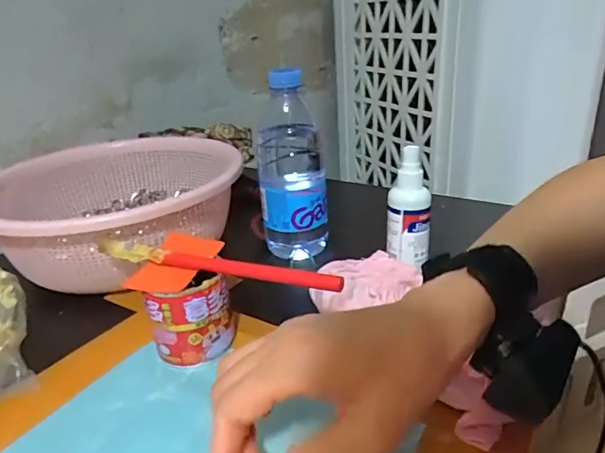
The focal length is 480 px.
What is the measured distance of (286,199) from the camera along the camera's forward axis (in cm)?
48.9

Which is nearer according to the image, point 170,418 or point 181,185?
point 170,418

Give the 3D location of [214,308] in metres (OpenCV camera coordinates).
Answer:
(-0.068, 0.063, 0.366)

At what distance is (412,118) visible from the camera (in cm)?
85.8

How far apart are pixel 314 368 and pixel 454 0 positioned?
0.51 meters

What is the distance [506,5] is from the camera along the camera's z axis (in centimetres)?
58.3

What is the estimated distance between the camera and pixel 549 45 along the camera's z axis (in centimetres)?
73.4

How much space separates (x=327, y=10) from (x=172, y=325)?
0.93 m

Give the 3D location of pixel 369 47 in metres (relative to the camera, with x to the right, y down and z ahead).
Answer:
(0.132, -0.354, 0.940)

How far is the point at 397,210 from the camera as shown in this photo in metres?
0.43

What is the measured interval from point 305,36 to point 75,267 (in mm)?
806

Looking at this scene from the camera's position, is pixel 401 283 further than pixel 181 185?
No

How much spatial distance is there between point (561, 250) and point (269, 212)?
0.28 metres

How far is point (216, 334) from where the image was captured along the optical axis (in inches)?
14.61

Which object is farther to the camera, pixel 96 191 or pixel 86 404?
pixel 96 191

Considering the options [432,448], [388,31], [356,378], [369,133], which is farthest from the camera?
[369,133]

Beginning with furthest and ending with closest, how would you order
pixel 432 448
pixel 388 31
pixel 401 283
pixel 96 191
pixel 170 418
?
pixel 388 31 > pixel 96 191 > pixel 401 283 > pixel 170 418 > pixel 432 448

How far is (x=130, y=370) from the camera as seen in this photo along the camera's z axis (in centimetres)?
36.8

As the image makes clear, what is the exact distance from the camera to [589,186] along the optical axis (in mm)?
313

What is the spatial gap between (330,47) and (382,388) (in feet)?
3.48

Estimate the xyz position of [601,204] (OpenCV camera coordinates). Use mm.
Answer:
(192, -14, 306)

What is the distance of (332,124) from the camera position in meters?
1.11

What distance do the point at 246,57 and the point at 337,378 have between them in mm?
860
